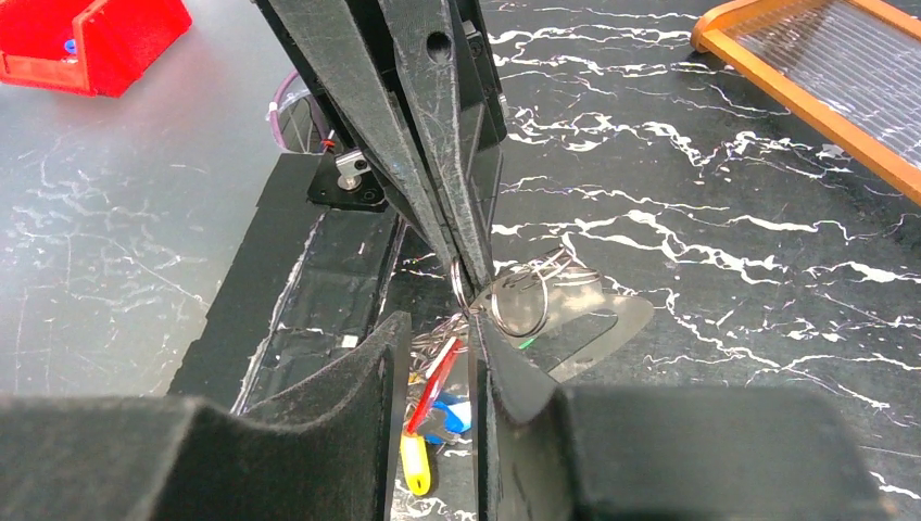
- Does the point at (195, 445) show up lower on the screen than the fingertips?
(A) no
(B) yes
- B
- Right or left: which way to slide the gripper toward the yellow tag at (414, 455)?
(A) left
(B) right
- A
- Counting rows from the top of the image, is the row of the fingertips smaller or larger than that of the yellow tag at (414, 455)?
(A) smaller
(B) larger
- A
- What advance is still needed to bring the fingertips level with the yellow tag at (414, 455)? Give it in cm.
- 0.8 centimeters
